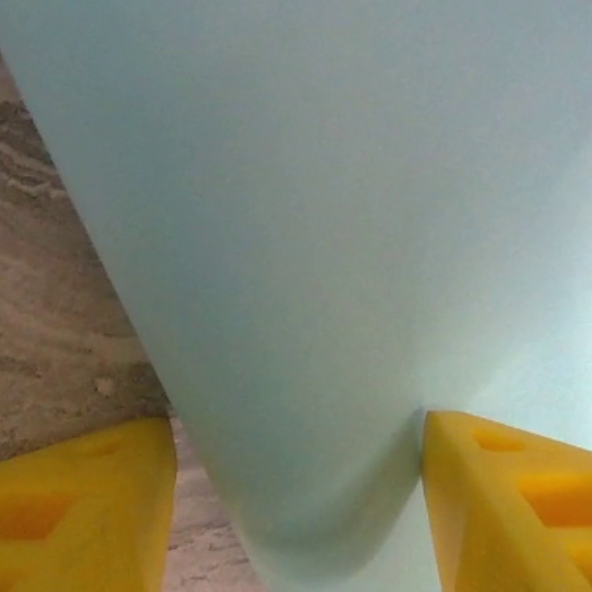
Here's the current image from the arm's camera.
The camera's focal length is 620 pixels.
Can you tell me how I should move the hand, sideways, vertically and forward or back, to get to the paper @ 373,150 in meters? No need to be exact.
right: 0.01 m; up: 0.04 m; forward: 0.01 m
